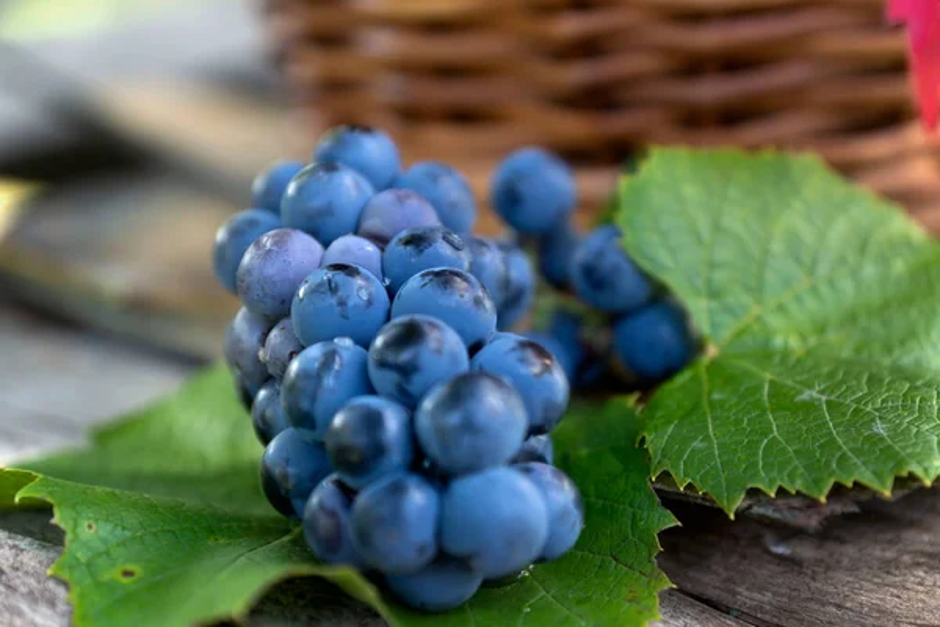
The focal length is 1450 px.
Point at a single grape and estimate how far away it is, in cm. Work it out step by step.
Pixel: (494, 521)
Opposite edges: (444, 494), (542, 547)
Apparent size = sqrt((542 - 444)^2 + (547 - 494)^2) = 111 px
Real size: about 1.5 cm
Depth = focal length * real size / apparent size = 1450 * 1.5 / 111 = 19.6 cm
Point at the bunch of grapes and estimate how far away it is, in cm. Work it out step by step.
Pixel: (398, 372)
Opposite edges: (318, 146), (473, 593)
Apparent size = sqrt((473 - 318)^2 + (593 - 146)^2) = 473 px
Real size: about 6.9 cm
Depth = focal length * real size / apparent size = 1450 * 6.9 / 473 = 21.2 cm
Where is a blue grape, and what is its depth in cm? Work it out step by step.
Pixel: (470, 424)
Opposite edges: (419, 436), (524, 409)
Apparent size = sqrt((524 - 419)^2 + (436 - 409)^2) = 108 px
Real size: about 1.5 cm
Depth = focal length * real size / apparent size = 1450 * 1.5 / 108 = 20.1 cm
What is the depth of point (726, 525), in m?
0.259
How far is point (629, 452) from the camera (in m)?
0.249
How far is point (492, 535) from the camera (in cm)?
19.7
